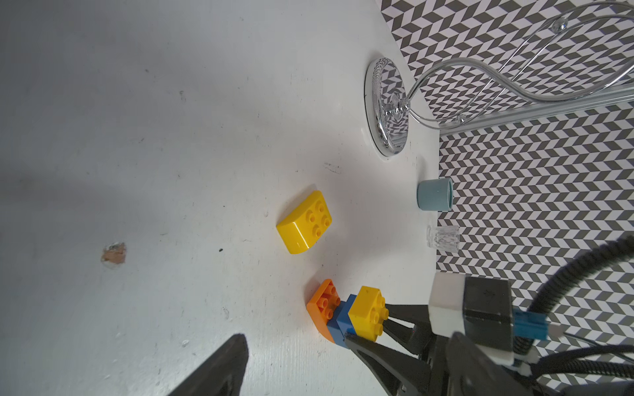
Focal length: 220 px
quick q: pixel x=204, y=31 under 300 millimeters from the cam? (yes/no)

yes

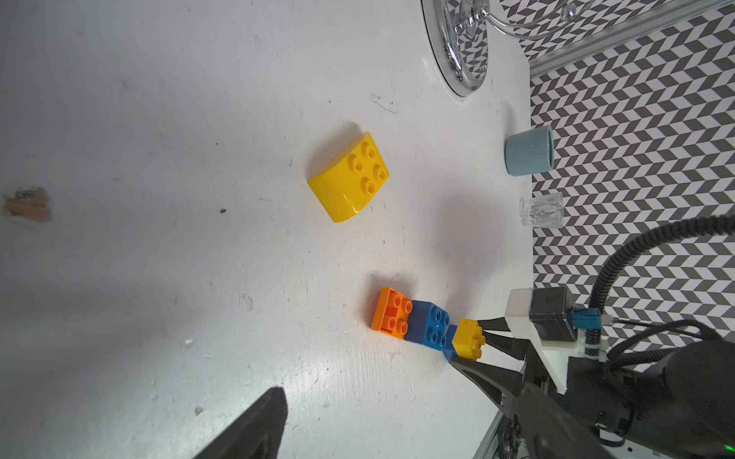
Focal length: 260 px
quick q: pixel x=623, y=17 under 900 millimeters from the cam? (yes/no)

yes

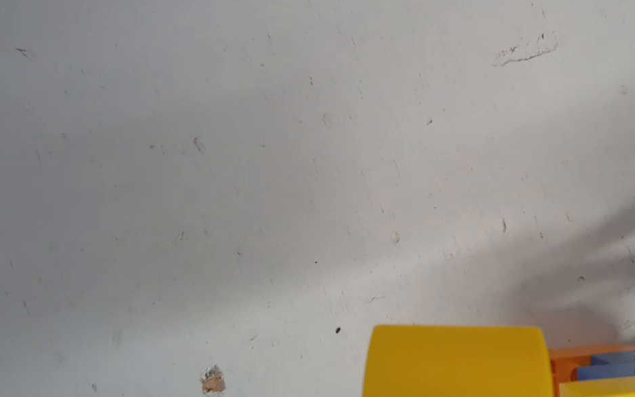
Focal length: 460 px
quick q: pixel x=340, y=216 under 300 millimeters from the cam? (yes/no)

yes

